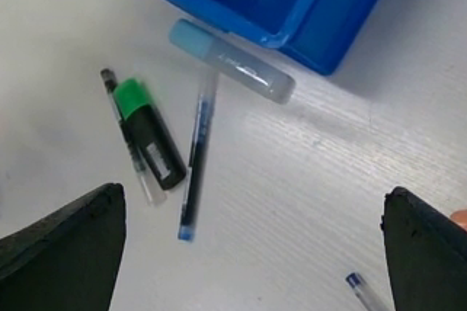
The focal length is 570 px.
How far are the gripper fingertips from the thin dark pen at pixel (122, 138)?
A. 64.1 cm
B. 37.7 cm
Answer: B
